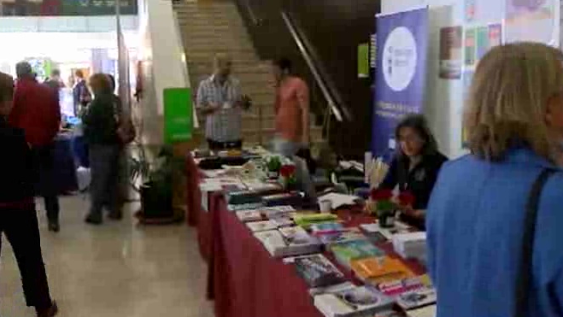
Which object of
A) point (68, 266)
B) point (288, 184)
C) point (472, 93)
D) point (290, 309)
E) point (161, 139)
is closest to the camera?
point (472, 93)

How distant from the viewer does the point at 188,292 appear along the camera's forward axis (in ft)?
12.3

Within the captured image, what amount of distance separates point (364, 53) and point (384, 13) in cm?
140

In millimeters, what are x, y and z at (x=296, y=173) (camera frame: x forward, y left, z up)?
(3206, -67, -71)

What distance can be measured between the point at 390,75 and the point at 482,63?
3983mm

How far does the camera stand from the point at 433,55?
4.62m

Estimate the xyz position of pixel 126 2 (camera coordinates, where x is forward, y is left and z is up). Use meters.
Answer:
(8.20, 1.84, 1.84)

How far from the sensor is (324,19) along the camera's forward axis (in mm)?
8489

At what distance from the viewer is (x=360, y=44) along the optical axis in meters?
8.11

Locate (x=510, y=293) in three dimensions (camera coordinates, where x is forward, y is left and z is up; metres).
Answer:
(1.06, -0.35, -0.21)

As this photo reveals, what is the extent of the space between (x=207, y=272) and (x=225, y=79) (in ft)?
6.94

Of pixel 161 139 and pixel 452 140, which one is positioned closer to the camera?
pixel 452 140

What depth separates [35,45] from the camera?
160 inches

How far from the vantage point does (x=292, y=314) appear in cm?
195

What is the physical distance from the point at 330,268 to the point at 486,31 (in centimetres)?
237

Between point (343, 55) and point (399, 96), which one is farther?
point (343, 55)

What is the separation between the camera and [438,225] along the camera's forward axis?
4.01ft

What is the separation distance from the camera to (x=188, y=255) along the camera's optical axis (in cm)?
454

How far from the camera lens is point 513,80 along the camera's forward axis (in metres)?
1.08

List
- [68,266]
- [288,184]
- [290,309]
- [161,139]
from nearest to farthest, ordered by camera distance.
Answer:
[290,309]
[288,184]
[68,266]
[161,139]

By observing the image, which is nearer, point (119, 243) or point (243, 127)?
point (119, 243)

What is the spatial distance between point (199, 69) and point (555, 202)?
6980 mm

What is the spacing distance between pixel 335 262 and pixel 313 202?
2.86 feet
